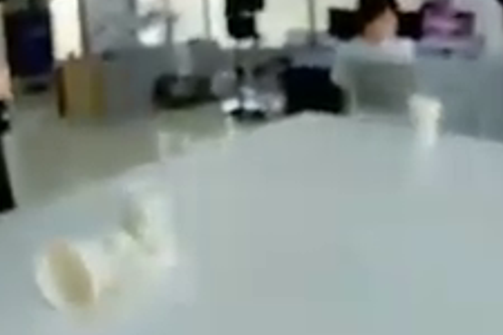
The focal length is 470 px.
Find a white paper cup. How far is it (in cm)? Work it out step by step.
Location: (79, 271)
Edge pixels: (82, 239), (91, 308)
Span in the image = sqrt((91 - 82)**2 + (308 - 239)**2) = 70 px
Physical span ~ 6.2 cm
Depth = focal length * physical span / span in the image = 470 * 6.2 / 70 = 41.6 cm
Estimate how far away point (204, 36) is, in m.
5.654
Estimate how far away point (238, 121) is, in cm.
494.5
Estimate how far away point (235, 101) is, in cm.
548.1
